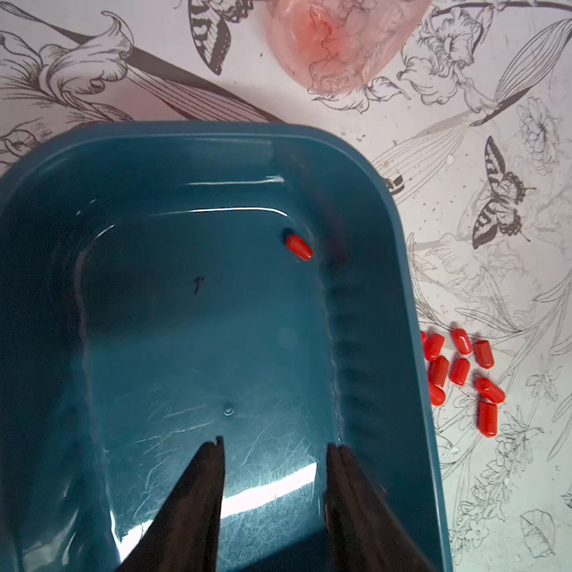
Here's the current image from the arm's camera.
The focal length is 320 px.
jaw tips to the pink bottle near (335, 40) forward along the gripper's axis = 19 cm
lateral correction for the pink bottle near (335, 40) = Right by 4 cm
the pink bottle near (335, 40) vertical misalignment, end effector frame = Up by 12 cm
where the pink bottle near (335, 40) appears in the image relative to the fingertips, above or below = Above
